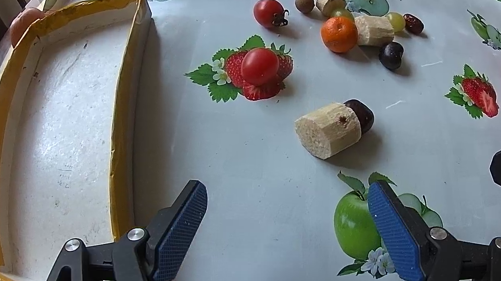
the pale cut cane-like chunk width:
31 millimeters
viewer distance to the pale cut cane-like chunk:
156 millimeters
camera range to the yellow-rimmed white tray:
172 millimeters
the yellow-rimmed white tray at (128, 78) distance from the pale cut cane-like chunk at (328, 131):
162 millimeters
